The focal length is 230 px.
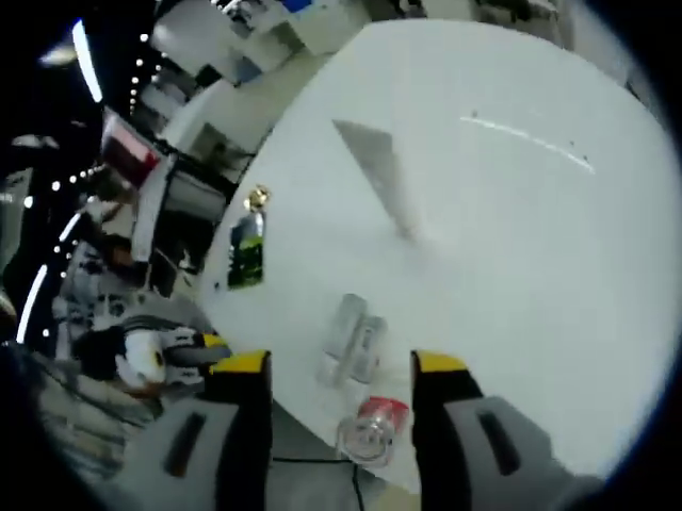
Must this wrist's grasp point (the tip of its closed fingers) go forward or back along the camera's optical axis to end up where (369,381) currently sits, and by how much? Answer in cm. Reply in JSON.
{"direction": "forward", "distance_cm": 11.0}

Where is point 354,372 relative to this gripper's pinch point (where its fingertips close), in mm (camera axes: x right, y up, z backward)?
(4, -89, -117)

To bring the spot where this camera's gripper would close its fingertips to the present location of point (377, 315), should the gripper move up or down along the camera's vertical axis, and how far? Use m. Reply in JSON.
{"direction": "down", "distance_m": 0.026}

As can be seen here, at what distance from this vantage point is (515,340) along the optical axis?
0.19 metres

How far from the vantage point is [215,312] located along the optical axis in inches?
17.16

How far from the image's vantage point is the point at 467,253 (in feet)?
0.82

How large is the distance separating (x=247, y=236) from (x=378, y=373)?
0.36 meters

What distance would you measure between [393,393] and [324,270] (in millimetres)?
203

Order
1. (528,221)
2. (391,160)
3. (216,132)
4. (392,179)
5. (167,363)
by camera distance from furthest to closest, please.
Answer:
1. (216,132)
2. (167,363)
3. (528,221)
4. (392,179)
5. (391,160)

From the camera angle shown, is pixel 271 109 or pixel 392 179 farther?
pixel 271 109

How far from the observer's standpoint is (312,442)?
0.26 m

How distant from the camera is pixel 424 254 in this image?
0.903 ft

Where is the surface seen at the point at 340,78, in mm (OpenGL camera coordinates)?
(-3, 472, -463)

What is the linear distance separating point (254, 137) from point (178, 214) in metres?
0.99

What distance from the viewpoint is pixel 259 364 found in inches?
3.50

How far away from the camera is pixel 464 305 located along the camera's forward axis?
0.24m

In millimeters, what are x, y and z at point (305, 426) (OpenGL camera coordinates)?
(-58, -278, -276)

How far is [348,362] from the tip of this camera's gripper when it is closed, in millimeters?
163

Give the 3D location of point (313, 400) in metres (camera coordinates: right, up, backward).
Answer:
(-0.042, -0.223, -0.284)

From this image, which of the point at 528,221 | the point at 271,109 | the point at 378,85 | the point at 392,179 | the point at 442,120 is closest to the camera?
the point at 392,179

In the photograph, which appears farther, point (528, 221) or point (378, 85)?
point (378, 85)

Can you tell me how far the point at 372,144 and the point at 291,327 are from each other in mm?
292

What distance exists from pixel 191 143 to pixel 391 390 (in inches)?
76.52

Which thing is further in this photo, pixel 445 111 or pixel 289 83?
pixel 289 83

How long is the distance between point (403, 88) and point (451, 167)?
234 mm

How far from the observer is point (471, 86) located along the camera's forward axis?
0.29 metres

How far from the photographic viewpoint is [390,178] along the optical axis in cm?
17.0
